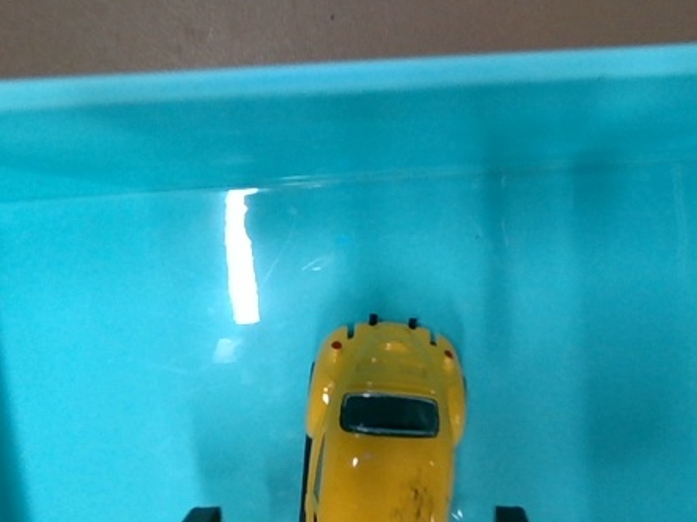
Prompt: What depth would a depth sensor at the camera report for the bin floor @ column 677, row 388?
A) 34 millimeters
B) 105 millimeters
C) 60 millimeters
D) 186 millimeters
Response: D

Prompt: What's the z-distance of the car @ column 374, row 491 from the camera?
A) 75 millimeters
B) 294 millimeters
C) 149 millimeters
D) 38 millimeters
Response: C

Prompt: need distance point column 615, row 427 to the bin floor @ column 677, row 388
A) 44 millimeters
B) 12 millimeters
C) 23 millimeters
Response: C

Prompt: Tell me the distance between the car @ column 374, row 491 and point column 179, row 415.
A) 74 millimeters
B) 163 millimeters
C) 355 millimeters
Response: A

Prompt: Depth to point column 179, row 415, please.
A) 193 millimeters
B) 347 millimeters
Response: A

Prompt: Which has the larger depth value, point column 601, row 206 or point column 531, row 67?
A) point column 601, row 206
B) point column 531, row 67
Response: A

